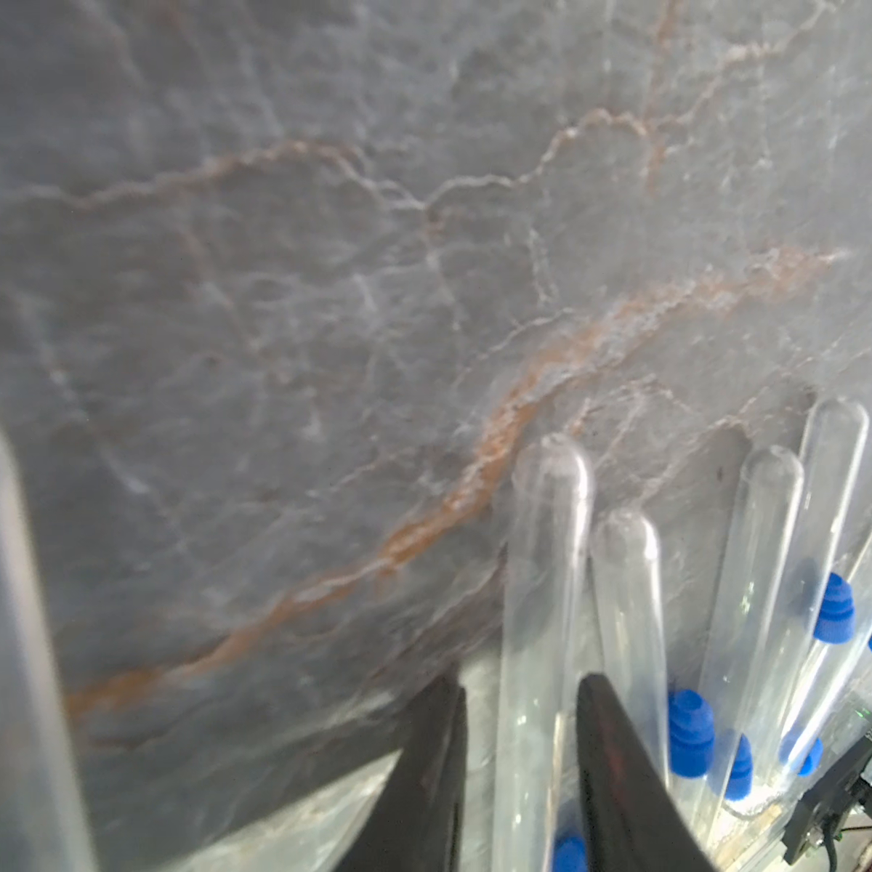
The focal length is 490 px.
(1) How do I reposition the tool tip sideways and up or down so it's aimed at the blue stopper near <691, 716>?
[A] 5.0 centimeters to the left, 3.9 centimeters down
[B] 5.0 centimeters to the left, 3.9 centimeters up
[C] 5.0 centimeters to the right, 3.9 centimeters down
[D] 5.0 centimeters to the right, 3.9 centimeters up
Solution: [C] 5.0 centimeters to the right, 3.9 centimeters down
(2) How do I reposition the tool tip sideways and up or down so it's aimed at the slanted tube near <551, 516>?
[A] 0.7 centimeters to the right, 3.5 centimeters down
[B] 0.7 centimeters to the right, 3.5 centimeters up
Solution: [B] 0.7 centimeters to the right, 3.5 centimeters up
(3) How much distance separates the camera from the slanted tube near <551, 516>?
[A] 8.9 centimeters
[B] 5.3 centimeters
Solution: [A] 8.9 centimeters
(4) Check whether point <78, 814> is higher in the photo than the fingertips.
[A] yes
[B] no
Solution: [B] no
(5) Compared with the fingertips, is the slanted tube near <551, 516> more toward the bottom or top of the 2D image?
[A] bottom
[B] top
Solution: [B] top
